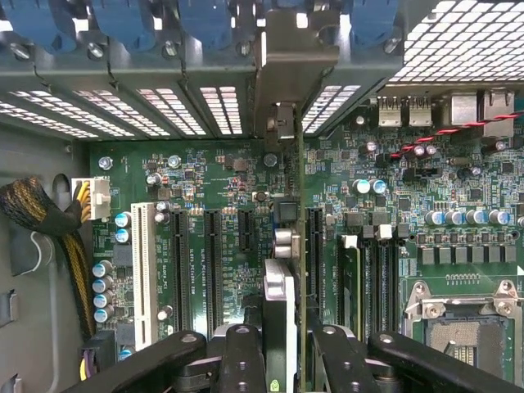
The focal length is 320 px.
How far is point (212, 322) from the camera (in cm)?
19.7
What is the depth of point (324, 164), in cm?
19.8
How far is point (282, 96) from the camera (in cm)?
11.1
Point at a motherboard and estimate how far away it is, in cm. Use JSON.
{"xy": [412, 233], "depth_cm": 20.0}
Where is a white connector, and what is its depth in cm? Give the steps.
Position in the image: (142, 212)
Endpoints: (133, 276), (156, 276)
Span in pixels = 156 − 133 = 23 px
Physical span ≈ 1.3 cm
Depth = focal length × physical span ÷ span in pixels = 320 × 1.3 ÷ 23 = 18.1 cm
